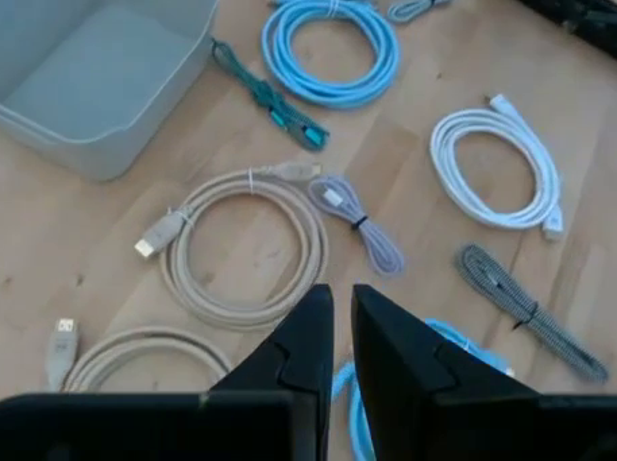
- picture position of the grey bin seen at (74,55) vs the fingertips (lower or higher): higher
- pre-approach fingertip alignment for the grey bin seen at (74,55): left by 225 millimetres, up by 64 millimetres
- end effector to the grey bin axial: 346 millimetres
